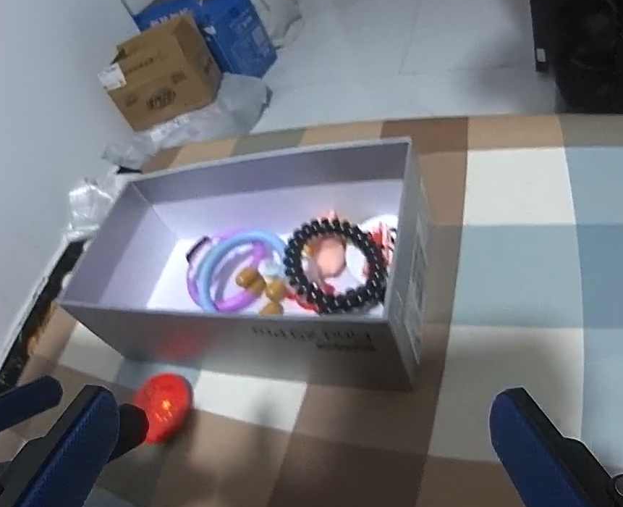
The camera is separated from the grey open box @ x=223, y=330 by 18.2 centimeters.
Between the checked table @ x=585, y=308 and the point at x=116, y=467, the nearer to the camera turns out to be the checked table @ x=585, y=308.
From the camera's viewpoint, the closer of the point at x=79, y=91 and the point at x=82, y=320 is the point at x=82, y=320.
